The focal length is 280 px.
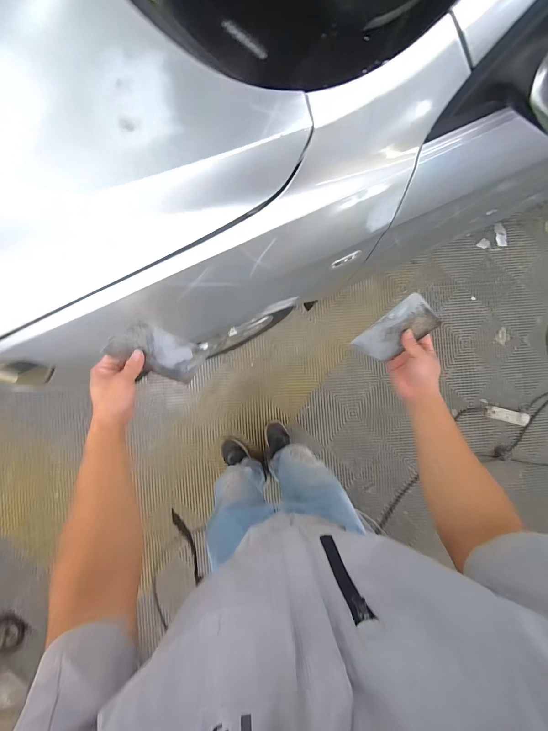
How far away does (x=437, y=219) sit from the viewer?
1.954ft

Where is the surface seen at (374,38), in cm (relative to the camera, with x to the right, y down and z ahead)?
(11.8, -38.5, 33.3)

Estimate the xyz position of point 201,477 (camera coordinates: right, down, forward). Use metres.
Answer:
(-0.329, 0.508, 1.284)

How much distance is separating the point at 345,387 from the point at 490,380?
710mm

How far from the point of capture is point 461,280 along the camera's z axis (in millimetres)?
1382

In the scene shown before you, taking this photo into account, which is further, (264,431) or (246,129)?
(264,431)

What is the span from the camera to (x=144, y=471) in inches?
50.24

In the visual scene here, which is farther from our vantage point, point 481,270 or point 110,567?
point 481,270

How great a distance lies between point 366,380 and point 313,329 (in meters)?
0.348

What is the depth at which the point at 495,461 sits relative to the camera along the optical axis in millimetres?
1378

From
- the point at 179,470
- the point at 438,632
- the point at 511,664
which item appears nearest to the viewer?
the point at 511,664

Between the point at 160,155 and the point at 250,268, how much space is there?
19.8 centimetres

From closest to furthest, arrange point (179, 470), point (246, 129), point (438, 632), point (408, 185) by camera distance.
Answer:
point (438, 632)
point (246, 129)
point (408, 185)
point (179, 470)

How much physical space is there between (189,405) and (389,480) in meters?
0.997

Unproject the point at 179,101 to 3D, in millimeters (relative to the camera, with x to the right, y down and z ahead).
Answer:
(-117, -328, 350)

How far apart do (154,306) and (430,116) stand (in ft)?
1.699

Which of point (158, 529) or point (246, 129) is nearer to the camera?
point (246, 129)

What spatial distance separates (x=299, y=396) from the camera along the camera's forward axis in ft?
4.352

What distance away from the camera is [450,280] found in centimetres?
137.9

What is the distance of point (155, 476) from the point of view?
1293 mm

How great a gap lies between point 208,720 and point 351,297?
1342 mm

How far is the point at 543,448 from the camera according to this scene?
135.1cm

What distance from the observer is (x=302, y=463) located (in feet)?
2.587
